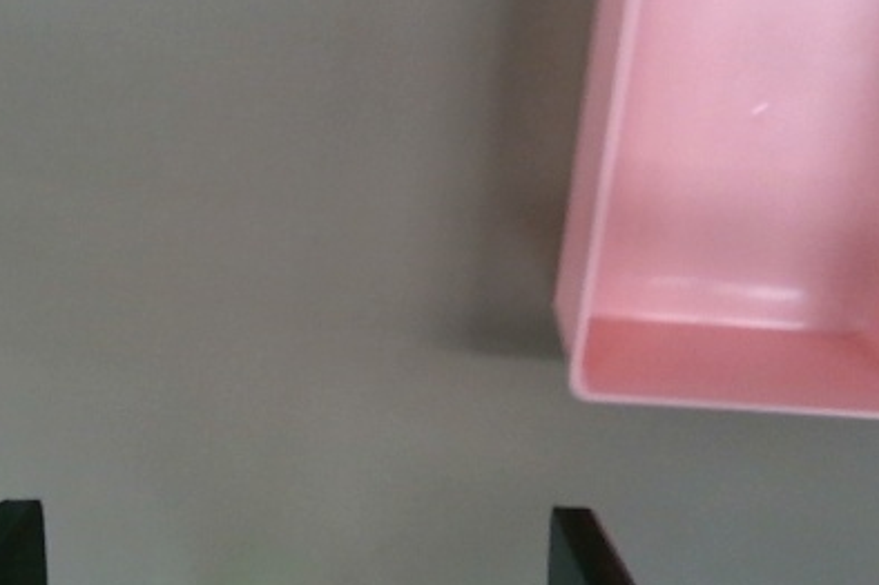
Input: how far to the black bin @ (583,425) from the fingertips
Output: Not found.
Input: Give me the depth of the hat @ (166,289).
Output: Not in this picture.
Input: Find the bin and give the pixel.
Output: (603,181)
